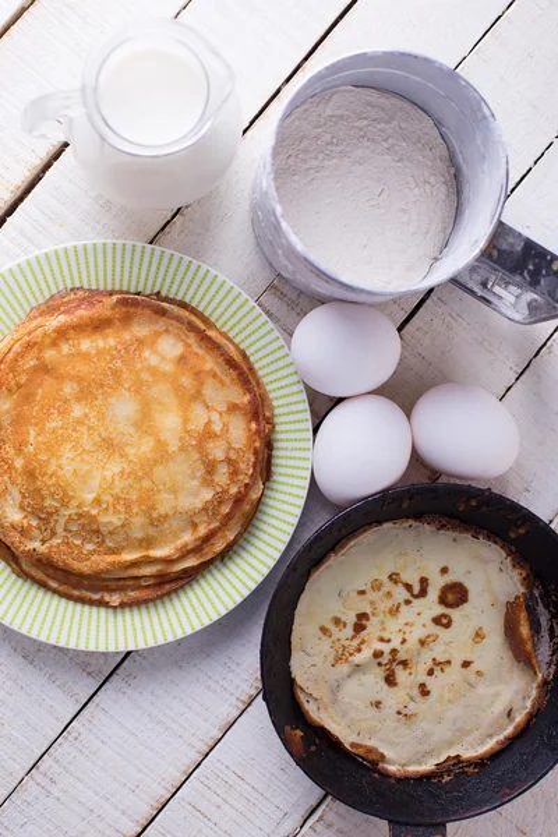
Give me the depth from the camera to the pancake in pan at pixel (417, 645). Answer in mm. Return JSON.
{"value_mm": 697}
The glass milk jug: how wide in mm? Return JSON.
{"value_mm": 94}
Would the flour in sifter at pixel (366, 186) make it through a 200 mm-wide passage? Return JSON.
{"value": true}
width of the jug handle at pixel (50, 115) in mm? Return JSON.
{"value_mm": 23}
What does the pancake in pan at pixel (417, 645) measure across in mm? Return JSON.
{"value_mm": 123}
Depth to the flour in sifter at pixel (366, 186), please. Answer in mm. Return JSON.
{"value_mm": 654}
